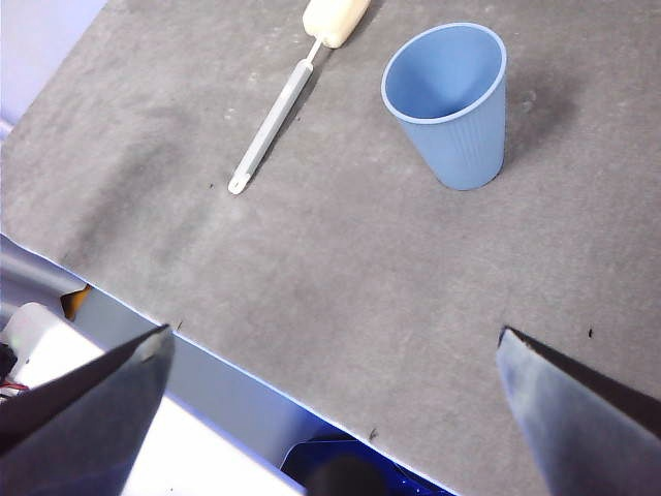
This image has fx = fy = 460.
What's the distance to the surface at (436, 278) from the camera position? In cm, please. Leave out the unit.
36.4
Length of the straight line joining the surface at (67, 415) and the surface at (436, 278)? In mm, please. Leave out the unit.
307
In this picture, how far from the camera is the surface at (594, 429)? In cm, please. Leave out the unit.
9.3
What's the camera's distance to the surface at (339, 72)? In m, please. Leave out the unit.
0.507
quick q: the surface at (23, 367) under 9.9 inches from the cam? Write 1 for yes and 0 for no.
0
